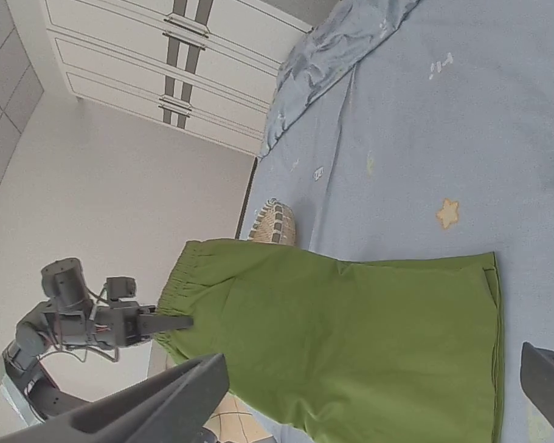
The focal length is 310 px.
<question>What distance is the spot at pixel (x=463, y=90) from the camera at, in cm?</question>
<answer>33.6 centimeters</answer>
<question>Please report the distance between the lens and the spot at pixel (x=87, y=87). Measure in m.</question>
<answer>2.239 meters</answer>
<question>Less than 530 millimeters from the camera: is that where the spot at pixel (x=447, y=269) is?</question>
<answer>yes</answer>
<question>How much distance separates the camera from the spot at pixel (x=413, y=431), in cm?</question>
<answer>26.4 centimeters</answer>
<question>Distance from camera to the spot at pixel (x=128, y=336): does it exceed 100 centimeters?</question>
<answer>no</answer>
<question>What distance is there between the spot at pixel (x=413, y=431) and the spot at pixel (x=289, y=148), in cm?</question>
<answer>95.2 centimeters</answer>
